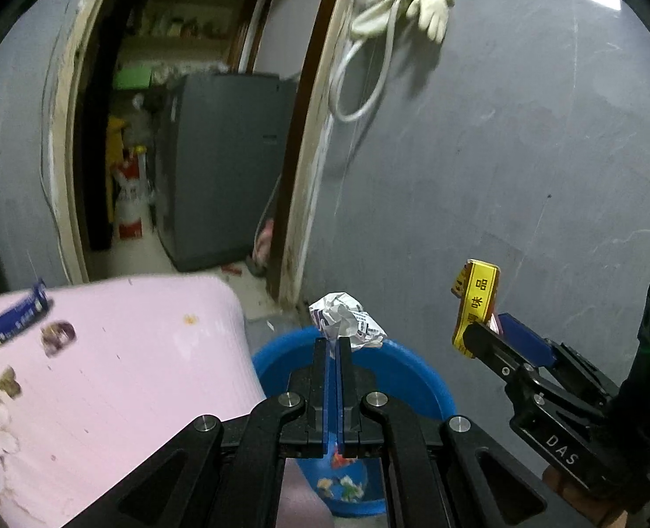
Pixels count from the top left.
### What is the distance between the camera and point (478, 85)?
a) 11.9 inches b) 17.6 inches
b

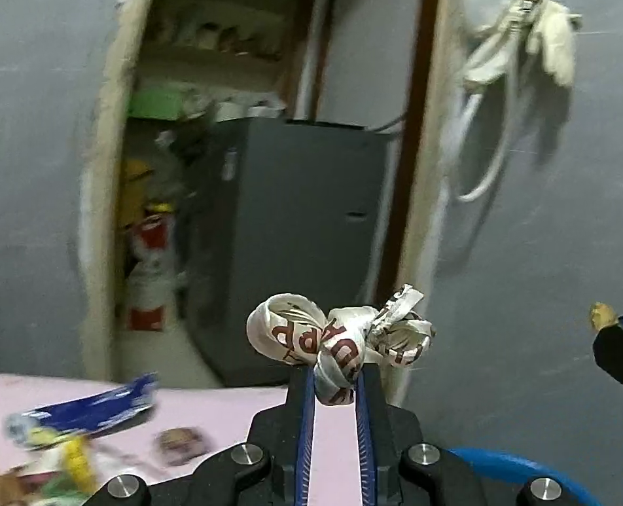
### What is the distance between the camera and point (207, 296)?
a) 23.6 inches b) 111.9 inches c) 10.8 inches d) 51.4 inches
d

